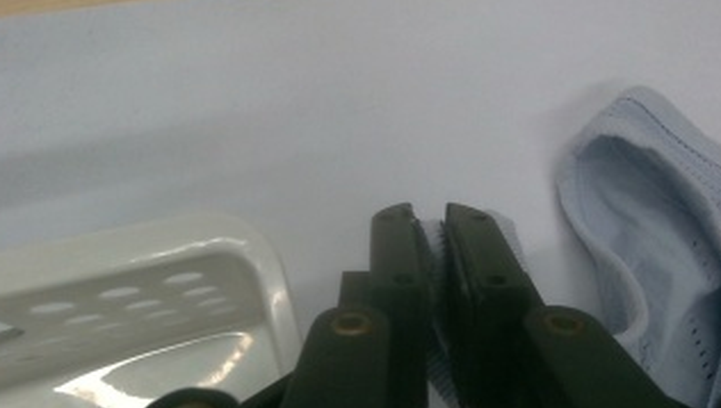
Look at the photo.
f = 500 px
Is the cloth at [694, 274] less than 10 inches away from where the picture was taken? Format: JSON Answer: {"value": true}
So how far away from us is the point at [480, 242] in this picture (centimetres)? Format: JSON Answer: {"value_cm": 9.3}
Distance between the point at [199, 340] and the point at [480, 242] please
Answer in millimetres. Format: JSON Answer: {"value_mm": 127}
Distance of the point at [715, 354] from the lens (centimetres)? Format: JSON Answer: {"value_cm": 18.6}
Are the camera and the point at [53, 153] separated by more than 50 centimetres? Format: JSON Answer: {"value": false}
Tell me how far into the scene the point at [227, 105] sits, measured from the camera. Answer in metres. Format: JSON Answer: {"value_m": 0.213}
